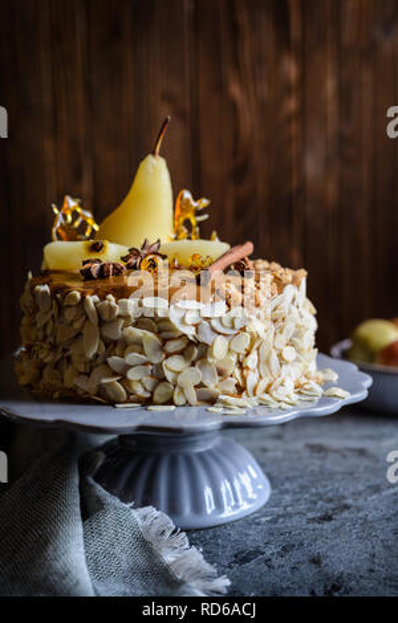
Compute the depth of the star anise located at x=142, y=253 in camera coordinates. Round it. approx. 64 cm
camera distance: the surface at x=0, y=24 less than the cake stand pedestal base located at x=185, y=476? no
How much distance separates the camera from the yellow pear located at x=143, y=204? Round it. approx. 69 cm
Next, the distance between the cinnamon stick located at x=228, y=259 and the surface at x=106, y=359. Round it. approx. 10 cm
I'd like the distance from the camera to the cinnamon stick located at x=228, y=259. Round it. approx. 65 cm
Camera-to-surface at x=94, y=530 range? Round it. approx. 59 cm
